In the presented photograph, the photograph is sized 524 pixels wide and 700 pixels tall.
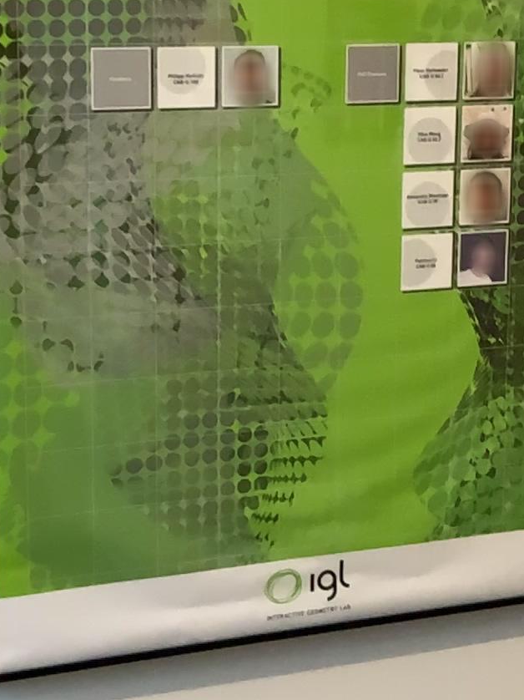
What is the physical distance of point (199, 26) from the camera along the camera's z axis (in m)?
1.61

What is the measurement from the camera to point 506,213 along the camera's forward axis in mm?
1832

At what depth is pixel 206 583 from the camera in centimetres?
180

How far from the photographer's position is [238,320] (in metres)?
1.72

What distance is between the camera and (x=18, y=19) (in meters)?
1.53

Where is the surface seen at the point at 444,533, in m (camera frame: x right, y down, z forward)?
(0.25, 0.25, 1.91)

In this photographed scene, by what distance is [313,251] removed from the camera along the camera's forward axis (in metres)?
1.73

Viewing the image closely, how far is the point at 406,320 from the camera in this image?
181 centimetres

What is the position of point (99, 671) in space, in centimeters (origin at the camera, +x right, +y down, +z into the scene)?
(-21, 42, 180)

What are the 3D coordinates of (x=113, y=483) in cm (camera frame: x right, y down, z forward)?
(-19, 17, 172)

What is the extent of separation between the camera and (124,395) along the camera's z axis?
170 centimetres

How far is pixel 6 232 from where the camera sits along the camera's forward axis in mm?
1594
